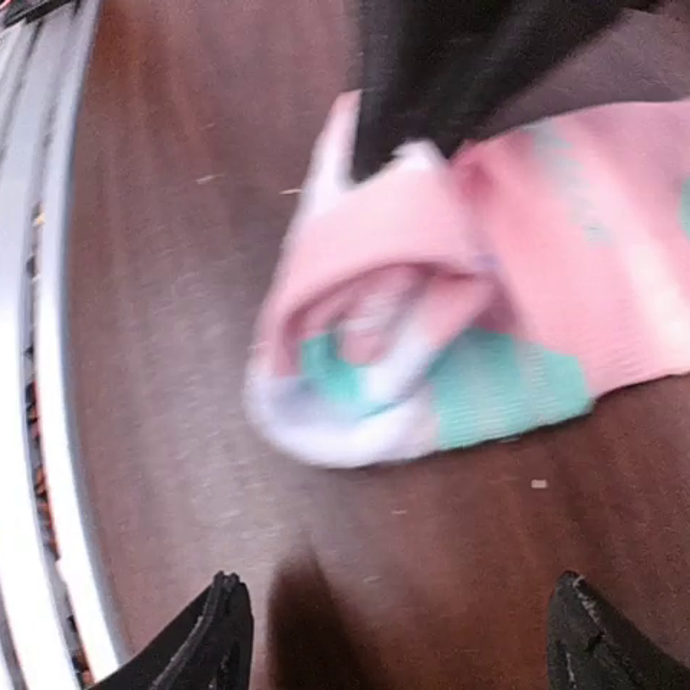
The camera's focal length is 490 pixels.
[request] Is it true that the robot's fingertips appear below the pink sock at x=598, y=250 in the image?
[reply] yes
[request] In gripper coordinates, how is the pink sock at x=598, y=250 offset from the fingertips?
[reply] 2.3in to the right, 2.3in up, 2.7in forward
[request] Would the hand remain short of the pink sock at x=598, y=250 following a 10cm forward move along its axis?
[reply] no
